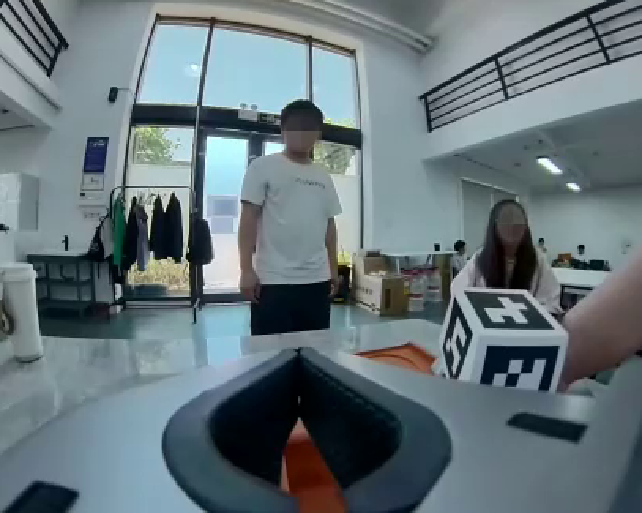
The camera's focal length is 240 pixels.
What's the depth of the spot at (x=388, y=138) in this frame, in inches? 144.0 inches
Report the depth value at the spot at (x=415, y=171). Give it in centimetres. 394.4 centimetres
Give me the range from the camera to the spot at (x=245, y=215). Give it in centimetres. 100.0 centimetres
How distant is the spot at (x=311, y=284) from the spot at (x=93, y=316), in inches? 110.6 inches
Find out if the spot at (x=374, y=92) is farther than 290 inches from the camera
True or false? False
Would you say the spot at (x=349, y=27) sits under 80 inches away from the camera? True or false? False
